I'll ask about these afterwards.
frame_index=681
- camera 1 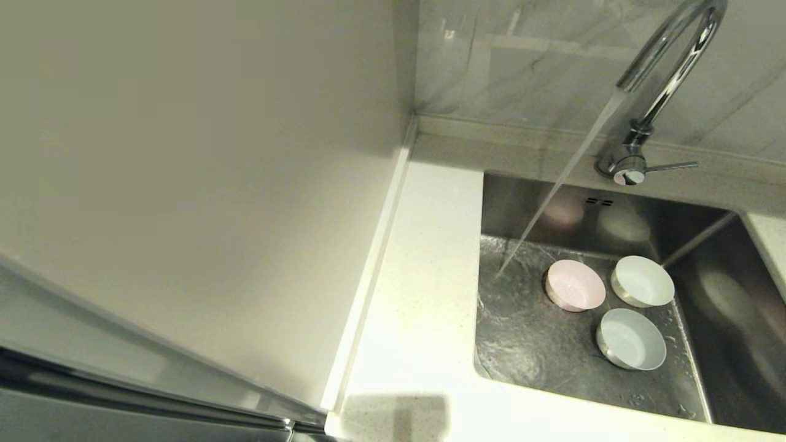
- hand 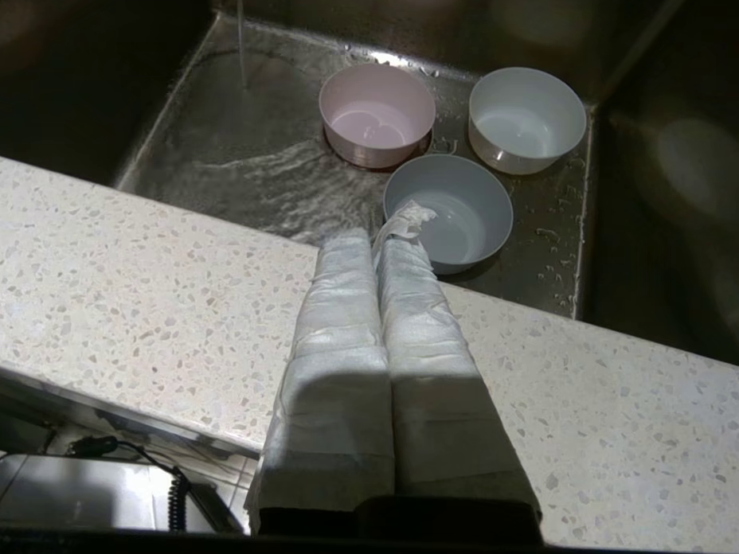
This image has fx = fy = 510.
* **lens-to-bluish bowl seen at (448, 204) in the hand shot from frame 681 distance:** 52.7 cm
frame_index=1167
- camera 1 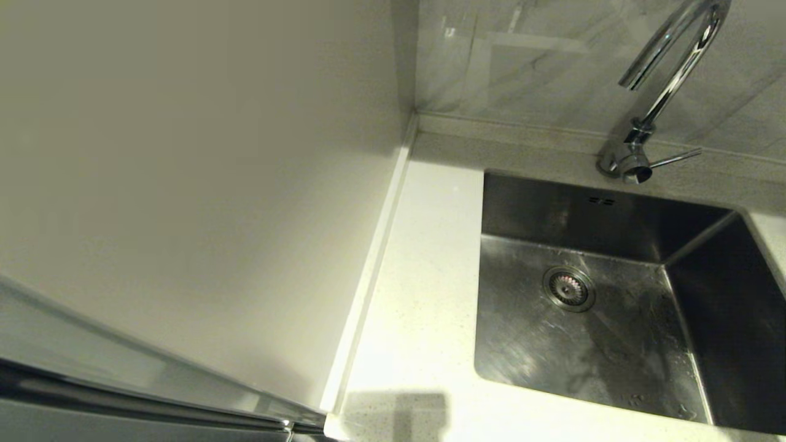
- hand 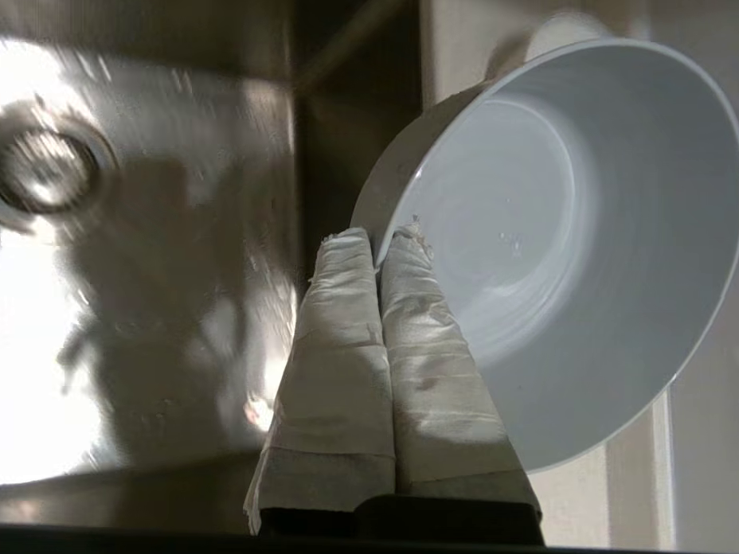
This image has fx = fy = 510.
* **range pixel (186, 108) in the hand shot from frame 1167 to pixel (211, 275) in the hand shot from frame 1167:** 16.5 cm
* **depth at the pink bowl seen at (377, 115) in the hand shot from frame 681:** 57.9 cm
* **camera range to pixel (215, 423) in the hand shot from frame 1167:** 47.7 cm
